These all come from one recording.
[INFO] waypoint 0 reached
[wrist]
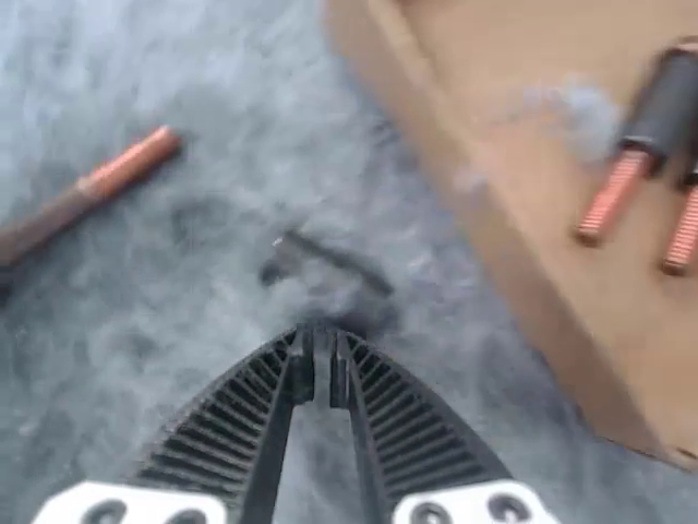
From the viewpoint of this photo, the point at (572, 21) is seventeen centimetres away.
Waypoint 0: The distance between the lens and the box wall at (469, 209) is thirteen centimetres.
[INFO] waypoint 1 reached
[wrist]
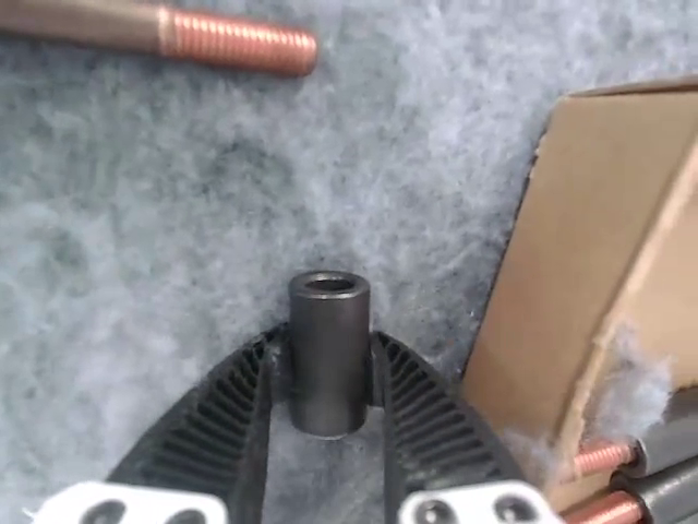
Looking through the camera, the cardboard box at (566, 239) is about ten centimetres away.
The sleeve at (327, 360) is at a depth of ten centimetres.
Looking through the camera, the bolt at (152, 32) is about eight centimetres away.
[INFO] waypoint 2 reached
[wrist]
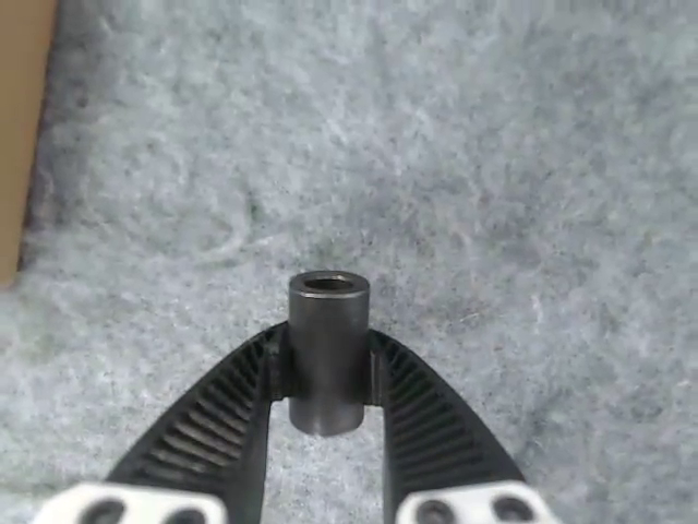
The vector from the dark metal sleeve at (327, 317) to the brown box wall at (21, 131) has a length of nine centimetres.
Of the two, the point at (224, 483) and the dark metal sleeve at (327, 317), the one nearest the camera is the point at (224, 483).
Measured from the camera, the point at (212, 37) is twelve centimetres away.
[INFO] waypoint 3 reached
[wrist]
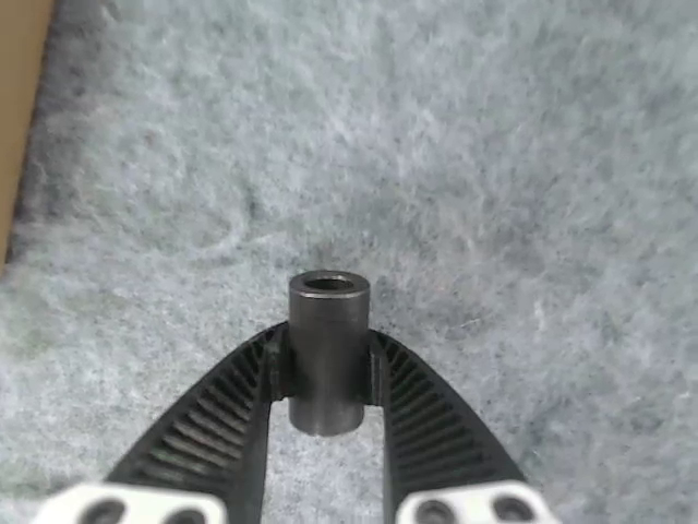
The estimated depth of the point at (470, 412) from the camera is ten centimetres.
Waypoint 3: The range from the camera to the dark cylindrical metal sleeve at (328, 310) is eleven centimetres.
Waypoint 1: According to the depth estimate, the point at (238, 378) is ten centimetres from the camera.
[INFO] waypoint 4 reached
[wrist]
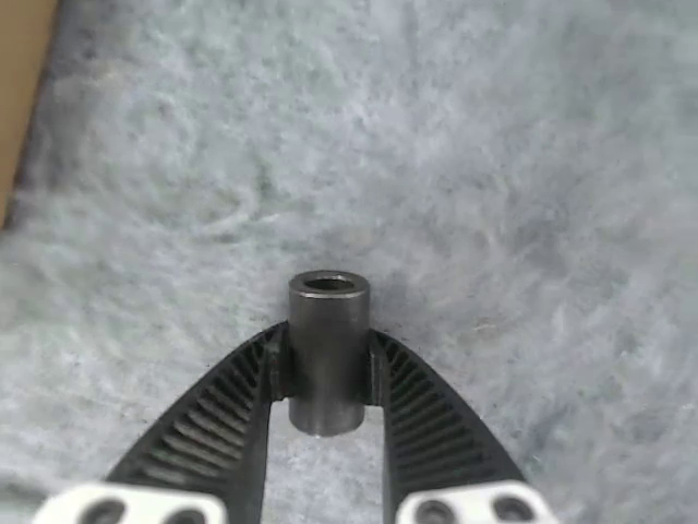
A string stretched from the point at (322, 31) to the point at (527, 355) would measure ten centimetres.
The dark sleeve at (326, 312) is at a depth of eleven centimetres.
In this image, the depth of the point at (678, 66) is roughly twelve centimetres.
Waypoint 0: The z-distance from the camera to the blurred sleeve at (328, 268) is thirteen centimetres.
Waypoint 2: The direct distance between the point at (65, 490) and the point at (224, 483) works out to ten centimetres.
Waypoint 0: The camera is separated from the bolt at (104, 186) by fourteen centimetres.
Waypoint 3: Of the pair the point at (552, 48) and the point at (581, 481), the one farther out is the point at (581, 481).
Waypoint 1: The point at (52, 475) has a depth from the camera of ten centimetres.
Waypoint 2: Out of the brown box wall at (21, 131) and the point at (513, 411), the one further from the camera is the point at (513, 411).
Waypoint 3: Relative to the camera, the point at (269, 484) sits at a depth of fourteen centimetres.
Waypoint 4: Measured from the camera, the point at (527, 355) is thirteen centimetres away.
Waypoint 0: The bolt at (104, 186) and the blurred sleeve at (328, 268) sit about seven centimetres from each other.
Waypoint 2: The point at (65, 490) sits fifteen centimetres from the camera.
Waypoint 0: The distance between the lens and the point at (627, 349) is fourteen centimetres.
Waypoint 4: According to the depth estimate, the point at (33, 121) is twelve centimetres from the camera.
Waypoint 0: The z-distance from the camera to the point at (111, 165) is fourteen centimetres.
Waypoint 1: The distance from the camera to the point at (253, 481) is nine centimetres.
